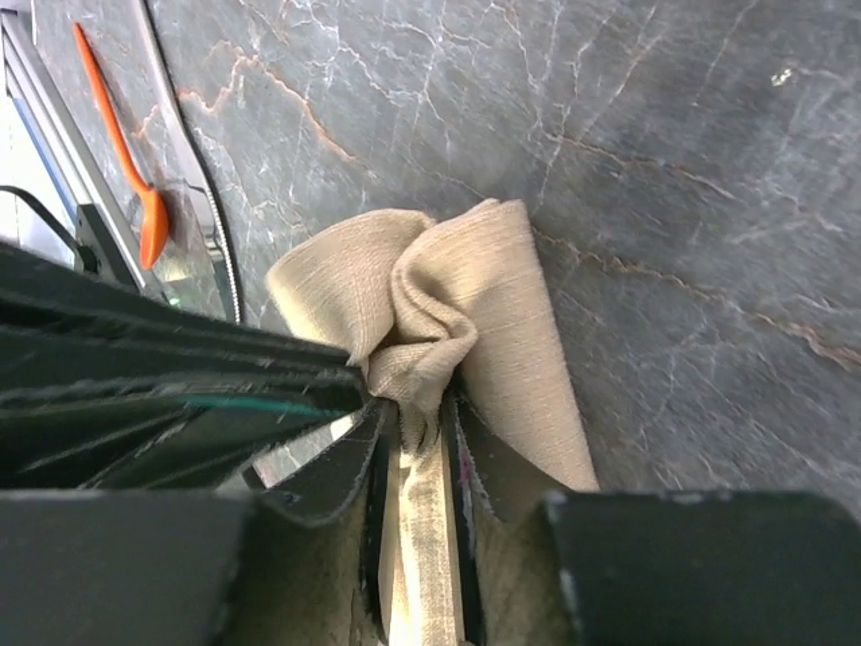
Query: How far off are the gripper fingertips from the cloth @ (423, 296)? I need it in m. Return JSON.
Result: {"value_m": 0.037}
